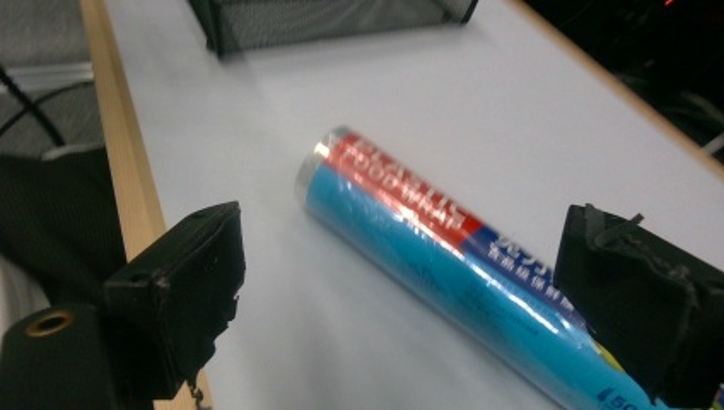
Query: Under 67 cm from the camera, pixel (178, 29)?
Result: Yes
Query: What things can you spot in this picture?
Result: There is a packaged roll, part of a black mesh container, a white tabletop with wooden edges, some dark cables and two black gripper fingers.
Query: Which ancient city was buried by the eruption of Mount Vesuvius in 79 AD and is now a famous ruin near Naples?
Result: The Roman city of Pompeii was buried by that eruption.
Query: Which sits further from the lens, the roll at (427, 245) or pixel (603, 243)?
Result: The roll at (427, 245)
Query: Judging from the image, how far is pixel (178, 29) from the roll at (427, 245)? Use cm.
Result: 32.4 cm
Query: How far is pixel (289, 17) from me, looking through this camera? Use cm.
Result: 34.9 cm
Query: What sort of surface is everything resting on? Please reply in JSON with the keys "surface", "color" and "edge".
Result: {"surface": "tabletop", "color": "white", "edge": "light wood"}
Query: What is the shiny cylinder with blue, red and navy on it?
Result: A roll of plastic food wrap
